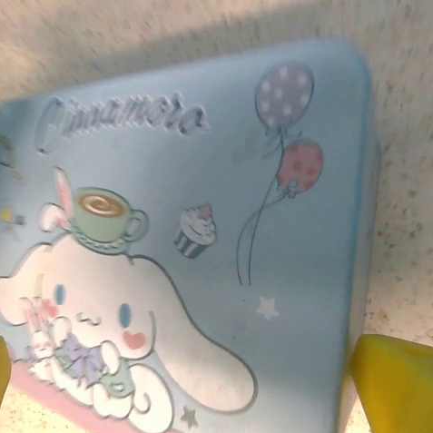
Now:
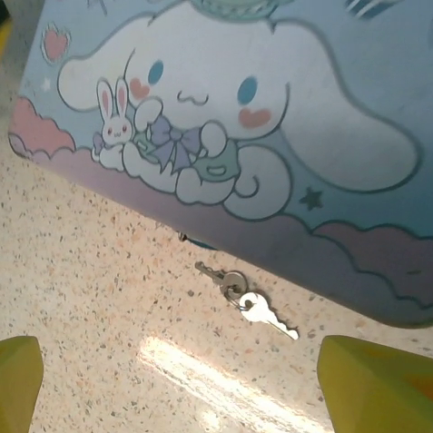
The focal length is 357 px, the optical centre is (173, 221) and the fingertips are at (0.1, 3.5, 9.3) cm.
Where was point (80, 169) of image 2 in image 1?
[21, 379]
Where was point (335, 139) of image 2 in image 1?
[194, 363]
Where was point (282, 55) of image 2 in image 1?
[142, 286]
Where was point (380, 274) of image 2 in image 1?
out of view
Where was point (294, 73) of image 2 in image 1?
[153, 302]
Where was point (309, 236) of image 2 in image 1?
out of view
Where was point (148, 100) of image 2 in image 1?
[60, 319]
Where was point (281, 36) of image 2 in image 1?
[138, 269]
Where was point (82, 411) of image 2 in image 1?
out of view
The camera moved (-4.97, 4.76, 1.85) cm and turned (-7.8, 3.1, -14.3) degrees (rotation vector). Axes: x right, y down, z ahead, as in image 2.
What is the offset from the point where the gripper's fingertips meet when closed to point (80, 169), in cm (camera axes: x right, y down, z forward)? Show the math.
Match in image 1: (21, 379)
Lens distortion: small
Without the rotation = (21, 379) rotated by (7.8, -3.1, 14.3) degrees = (-23, 284)
Disparity in y = 284 − 169 = 115 px
Pixels from centre = 284 − 221 = 63 px
Depth = (focal length × move down − pixels from centre × move ahead) / disparity = (357 × 4.76 − 63 × 1.85) / 115 = (1699.32 − 116.55) / 115 = 1582.77 / 115 = 13.8 cm
Right of the camera = (x − centre x) × depth / focal length = (80 − 173) × 13.8 / 357 = -3.6 cm
Down from the camera = (y − centre y) × depth / focal length = (169 − 221) × 13.8 / 357 = -2.0 cm
Offset = (right, down, depth) − fingertips = (-3.6, -2.0, 13.8) − (0.1, 3.5, 9.3) = (-3.7, -5.5, 4.5) cm
Between the fingers? no
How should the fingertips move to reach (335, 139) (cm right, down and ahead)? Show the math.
Match in image 1: (194, 363)
Lens distortion: small
Without the rotation = (194, 363) rotated by (7.8, -3.1, 14.3) degrees = (146, 308)
Disparity in x = 146 − 335 = -189 px
Pixels from centre = 146 − 173 = -27 px
Depth = (focal length × move right − pixels from centre × move ahead) / disparity = (357 × (-4.97) − (-27) × 1.85) / (-189) = (-1774.29 − (-49.95)) / (-189) = -1724.34 / (-189) = 9.1 cm
Right of the camera = (x − centre x) × depth / focal length = (335 − 173) × 9.1 / 357 = 4.1 cm
Down from the camera = (y − centre y) × depth / focal length = (139 − 221) × 9.1 / 357 = -2.1 cm
Offset = (right, down, depth) − fingertips = (4.1, -2.1, 9.1) − (0.1, 3.5, 9.3) = (4.0, -5.6, -0.2) cm
Between the fingers? no
